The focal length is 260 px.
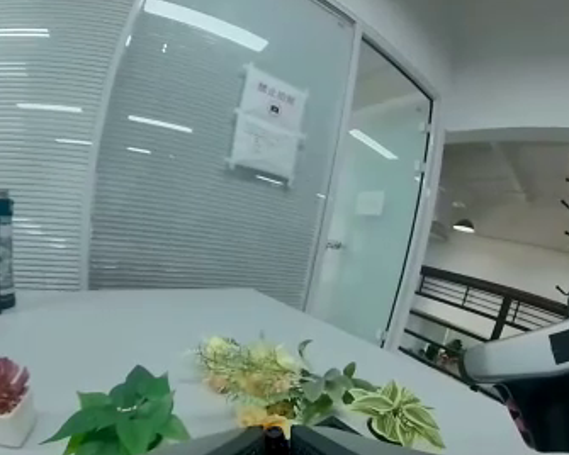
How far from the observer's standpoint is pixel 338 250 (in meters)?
2.278

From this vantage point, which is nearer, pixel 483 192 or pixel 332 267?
pixel 332 267

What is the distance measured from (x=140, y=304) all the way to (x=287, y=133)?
1016mm

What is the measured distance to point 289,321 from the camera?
2.107 ft

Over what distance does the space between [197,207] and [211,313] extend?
0.575 meters

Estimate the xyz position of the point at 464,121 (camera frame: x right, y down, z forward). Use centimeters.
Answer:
(143.5, -93.7, 189.1)

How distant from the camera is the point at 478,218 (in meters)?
4.722

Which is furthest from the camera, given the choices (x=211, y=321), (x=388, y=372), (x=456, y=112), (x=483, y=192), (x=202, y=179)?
(x=483, y=192)

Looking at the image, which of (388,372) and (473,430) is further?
(388,372)

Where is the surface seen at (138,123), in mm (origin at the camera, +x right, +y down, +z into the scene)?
(-551, -429, 932)

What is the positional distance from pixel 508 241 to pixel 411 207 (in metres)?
4.325

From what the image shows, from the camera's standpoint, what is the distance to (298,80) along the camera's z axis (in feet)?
4.225

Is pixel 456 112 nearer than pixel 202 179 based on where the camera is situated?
No

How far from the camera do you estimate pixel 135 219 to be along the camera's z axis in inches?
36.90

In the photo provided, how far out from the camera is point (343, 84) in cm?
144.1

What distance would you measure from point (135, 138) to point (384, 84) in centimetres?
169.9

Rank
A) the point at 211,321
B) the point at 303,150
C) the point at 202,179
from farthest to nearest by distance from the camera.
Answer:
the point at 303,150, the point at 202,179, the point at 211,321

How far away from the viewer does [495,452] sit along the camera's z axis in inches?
7.83

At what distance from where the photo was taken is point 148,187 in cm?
96.2

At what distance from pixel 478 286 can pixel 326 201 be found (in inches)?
52.57

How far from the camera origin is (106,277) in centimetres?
87.4

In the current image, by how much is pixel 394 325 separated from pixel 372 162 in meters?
1.351

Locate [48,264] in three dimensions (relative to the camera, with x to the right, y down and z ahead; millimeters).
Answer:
(-873, 80, 750)
